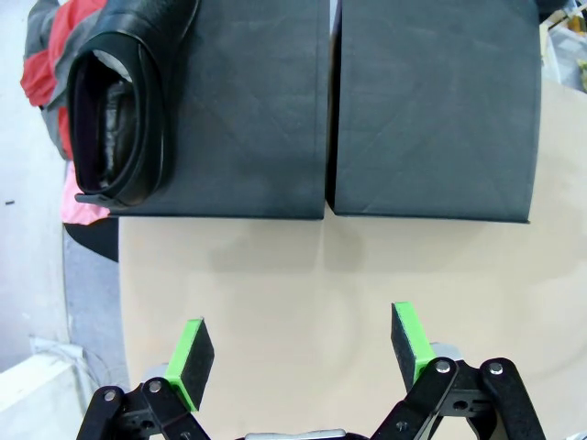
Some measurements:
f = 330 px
By my estimate, the point at x=508, y=226 is 356 mm from the camera.
The estimated distance from the point at x=240, y=196 to the black stand at x=431, y=110 is 189 mm.
The black stand at x=431, y=110 appears at a camera distance of 270 mm.
From the viewpoint of this photo, the point at x=161, y=171 is 259 mm away.
The 3D distance between the point at x=129, y=137 and the point at x=161, y=171 comes to 41 mm.
The distance between the lens and the point at x=129, y=137 is 246 mm.
Looking through the camera, the point at x=452, y=239 is about 358 mm away.
The distance from the point at x=74, y=420 to the point at x=508, y=226 is 1877 mm.
